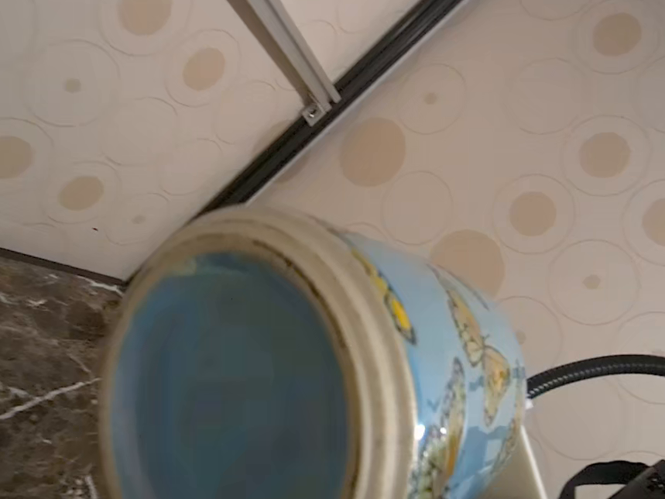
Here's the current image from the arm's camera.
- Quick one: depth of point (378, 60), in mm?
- About 813 mm.
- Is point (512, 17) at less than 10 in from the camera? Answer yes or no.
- No.
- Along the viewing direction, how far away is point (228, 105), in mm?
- About 729 mm.
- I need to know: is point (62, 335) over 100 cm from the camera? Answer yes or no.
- No.
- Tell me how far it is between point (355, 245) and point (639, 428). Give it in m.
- About 0.669 m.
